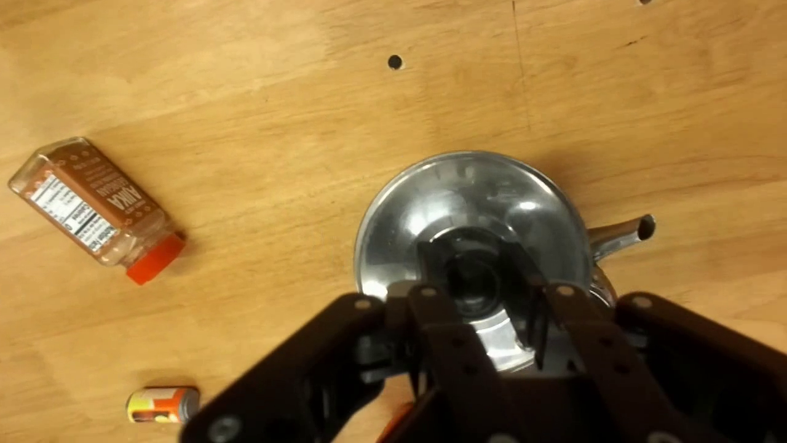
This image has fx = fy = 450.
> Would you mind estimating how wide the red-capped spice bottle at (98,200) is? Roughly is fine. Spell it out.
six centimetres
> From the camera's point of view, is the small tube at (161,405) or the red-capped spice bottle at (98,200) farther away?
the small tube
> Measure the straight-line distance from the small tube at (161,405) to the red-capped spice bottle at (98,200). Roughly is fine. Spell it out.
twenty centimetres
